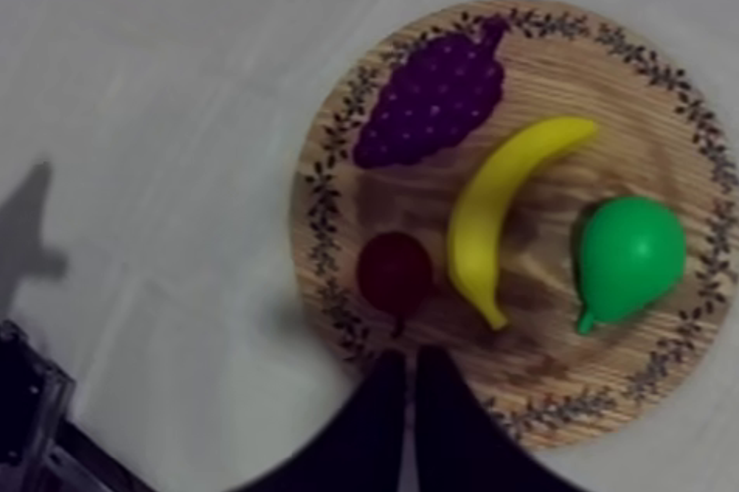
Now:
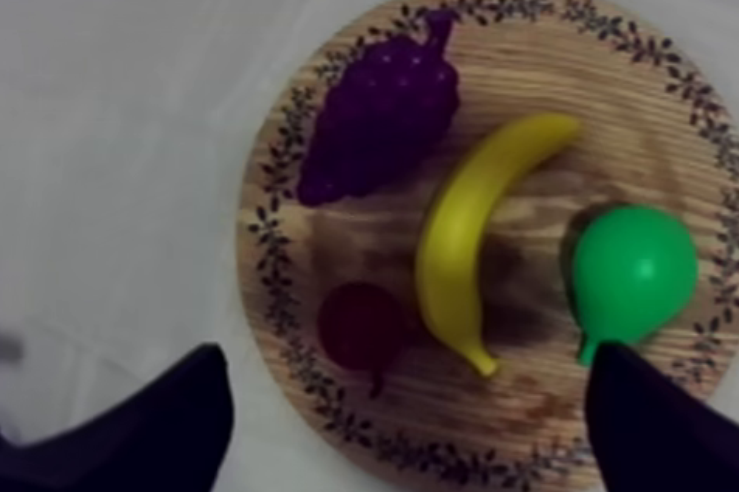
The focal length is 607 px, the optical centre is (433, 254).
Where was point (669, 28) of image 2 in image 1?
[684, 61]
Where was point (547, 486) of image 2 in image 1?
[536, 437]
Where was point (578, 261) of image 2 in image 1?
[585, 242]
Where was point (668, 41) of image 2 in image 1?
[681, 71]
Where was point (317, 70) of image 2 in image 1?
[383, 55]
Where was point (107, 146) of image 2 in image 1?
[183, 94]
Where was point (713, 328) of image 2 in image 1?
[695, 316]
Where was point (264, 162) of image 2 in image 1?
[327, 124]
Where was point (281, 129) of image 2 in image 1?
[346, 99]
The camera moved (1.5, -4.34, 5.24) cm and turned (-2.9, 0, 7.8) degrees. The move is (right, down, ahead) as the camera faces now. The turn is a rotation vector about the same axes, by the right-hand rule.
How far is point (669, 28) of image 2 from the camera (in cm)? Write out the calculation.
Same point in image 1: (684, 61)
Lens distortion: too large to triangulate
Estimated depth ≈ 33.4 cm
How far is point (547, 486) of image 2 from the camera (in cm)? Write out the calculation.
Same point in image 1: (536, 437)
Lens distortion: too large to triangulate
Estimated depth ≈ 32.4 cm
